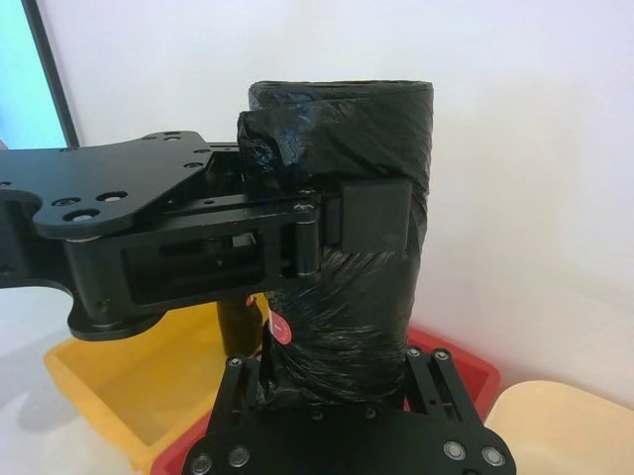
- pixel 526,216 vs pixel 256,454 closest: pixel 256,454
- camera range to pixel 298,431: 11 centimetres
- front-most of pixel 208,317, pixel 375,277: pixel 375,277
